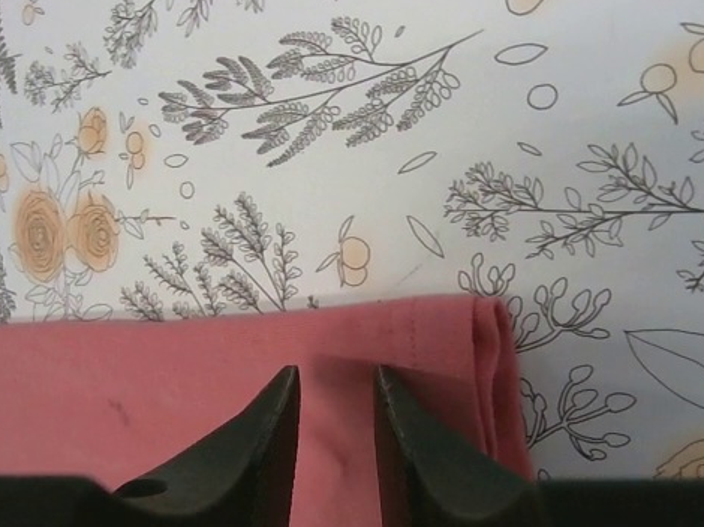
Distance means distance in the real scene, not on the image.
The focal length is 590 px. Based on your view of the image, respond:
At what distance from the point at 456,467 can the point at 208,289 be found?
129mm

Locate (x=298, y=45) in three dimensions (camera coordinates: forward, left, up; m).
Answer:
(0.169, 0.015, 0.061)

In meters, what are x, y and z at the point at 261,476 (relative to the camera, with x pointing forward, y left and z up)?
(0.082, 0.013, -0.030)

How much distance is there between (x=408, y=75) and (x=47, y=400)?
206 mm

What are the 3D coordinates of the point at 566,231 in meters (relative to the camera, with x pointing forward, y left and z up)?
(0.131, -0.047, 0.007)

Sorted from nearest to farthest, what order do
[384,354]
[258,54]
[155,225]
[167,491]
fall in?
[167,491] → [384,354] → [258,54] → [155,225]

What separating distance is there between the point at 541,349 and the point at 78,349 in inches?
7.21

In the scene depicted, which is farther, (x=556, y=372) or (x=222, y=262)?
(x=222, y=262)

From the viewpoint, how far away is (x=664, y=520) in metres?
0.03

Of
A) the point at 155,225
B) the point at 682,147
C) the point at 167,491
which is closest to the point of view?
the point at 167,491

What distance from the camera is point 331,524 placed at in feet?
0.55

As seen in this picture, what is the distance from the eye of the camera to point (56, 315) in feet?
0.81

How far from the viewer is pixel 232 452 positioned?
0.288 ft

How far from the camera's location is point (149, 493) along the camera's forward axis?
7.0 cm

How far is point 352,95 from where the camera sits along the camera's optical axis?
0.16m

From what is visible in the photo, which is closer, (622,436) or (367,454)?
(622,436)

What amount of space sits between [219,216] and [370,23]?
0.07m

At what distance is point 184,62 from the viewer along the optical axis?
0.20m

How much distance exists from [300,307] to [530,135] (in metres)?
0.08

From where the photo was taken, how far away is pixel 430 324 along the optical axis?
144 millimetres

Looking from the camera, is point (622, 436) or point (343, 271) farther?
point (343, 271)

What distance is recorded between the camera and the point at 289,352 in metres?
0.17

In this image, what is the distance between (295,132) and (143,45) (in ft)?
0.25
